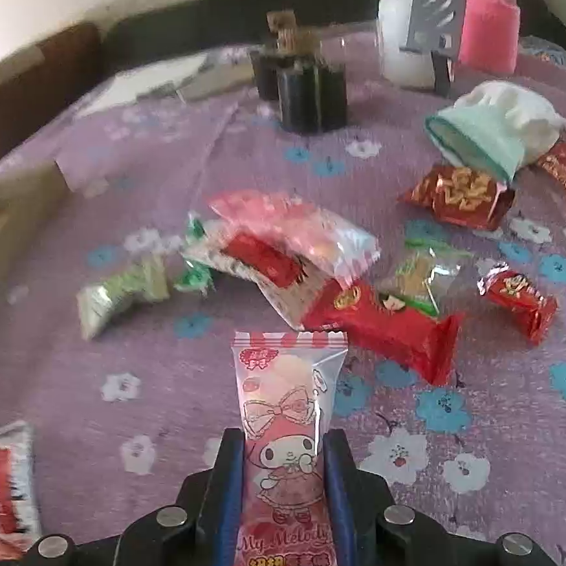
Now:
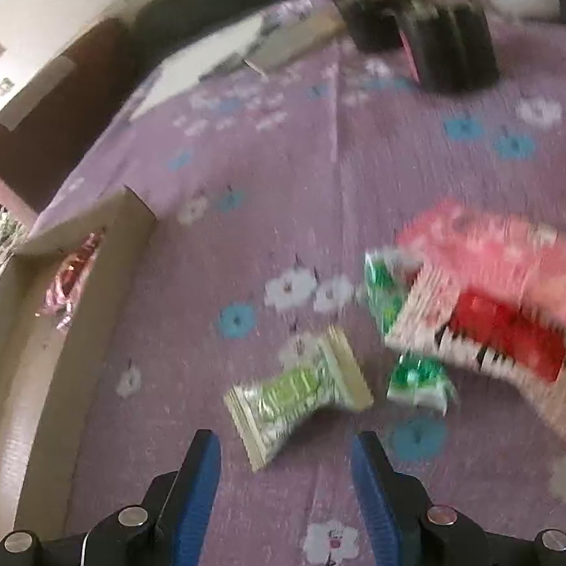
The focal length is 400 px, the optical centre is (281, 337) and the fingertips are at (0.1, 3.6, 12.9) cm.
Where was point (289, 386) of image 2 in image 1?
[118, 281]
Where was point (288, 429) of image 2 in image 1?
[110, 307]
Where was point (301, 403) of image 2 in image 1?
[123, 290]
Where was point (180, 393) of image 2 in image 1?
[50, 300]
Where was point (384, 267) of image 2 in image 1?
[200, 223]
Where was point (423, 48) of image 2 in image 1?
[289, 98]
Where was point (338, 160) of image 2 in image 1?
[204, 166]
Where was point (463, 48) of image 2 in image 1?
[319, 101]
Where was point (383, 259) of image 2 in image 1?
[200, 218]
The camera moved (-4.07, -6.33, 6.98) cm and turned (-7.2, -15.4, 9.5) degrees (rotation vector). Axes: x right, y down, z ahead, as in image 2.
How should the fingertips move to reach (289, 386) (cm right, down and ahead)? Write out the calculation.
Same point in image 1: (118, 281)
Lens distortion: significant, but it mostly cancels in the depth
With the camera's turn undone = (118, 281) rotated by (7.2, 15.4, -9.5) degrees = (221, 252)
Disparity in y = 252 - 386 = -134 px
Pixels from centre = 252 - 337 = -85 px
Depth = (focal length · move down - pixels from centre · move ahead) / disparity = (400 · (-6.33) - (-85) · 6.98) / (-134) = (-2532 - (-593.3)) / (-134) = -1938.7 / (-134) = 14.5 cm
Right of the camera = (x - centre x) · depth / focal length = (289 - 281) · 14.5 / 400 = 0.3 cm
Down from the camera = (y - centre y) · depth / focal length = (386 - 337) · 14.5 / 400 = 1.8 cm
Offset = (right, down, depth) - fingertips = (0.3, 1.8, 14.5) - (0.1, 3.6, 12.9) = (0.2, -1.8, 1.6) cm
Between the fingers? no
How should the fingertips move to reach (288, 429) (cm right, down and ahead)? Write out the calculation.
Same point in image 1: (110, 307)
Lens distortion: significant, but it mostly cancels in the depth
With the camera's turn undone = (110, 307) rotated by (7.2, 15.4, -9.5) degrees = (219, 278)
Disparity in y = 278 - 429 = -151 px
Pixels from centre = 278 - 337 = -59 px
Depth = (focal length · move down - pixels from centre · move ahead) / disparity = (400 · (-6.33) - (-59) · 6.98) / (-151) = (-2532 - (-411.82)) / (-151) = -2120.18 / (-151) = 14.0 cm
Right of the camera = (x - centre x) · depth / focal length = (288 - 281) · 14.0 / 400 = 0.2 cm
Down from the camera = (y - centre y) · depth / focal length = (429 - 337) · 14.0 / 400 = 3.2 cm
Offset = (right, down, depth) - fingertips = (0.2, 3.2, 14.0) - (0.1, 3.6, 12.9) = (0.1, -0.4, 1.1) cm
Between the fingers? maybe
